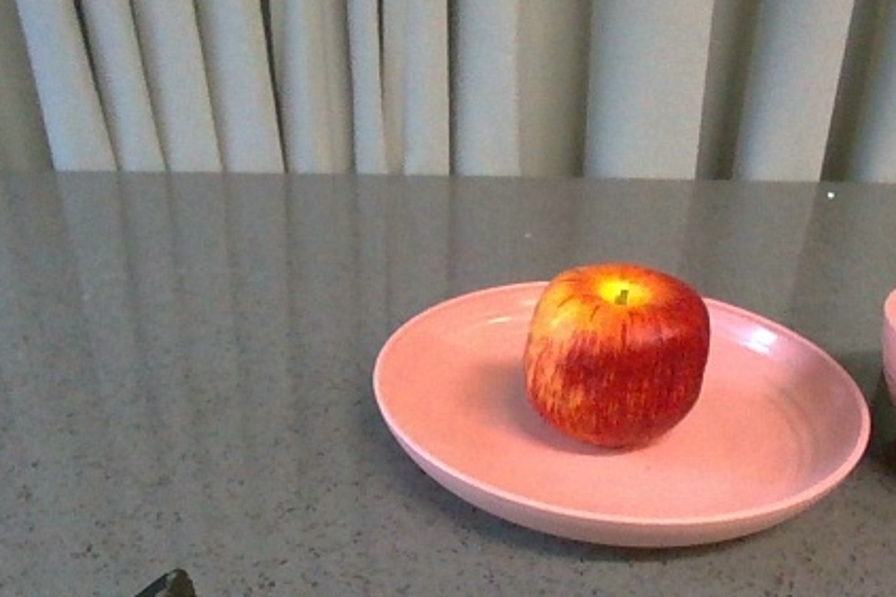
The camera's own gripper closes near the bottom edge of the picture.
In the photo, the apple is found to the right of the gripper.
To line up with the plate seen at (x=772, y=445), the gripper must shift right.
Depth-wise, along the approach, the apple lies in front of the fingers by 19.0 centimeters.
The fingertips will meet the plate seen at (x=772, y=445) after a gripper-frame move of 11.5 centimeters to the right, 11.4 centimeters down and 20.6 centimeters forward.
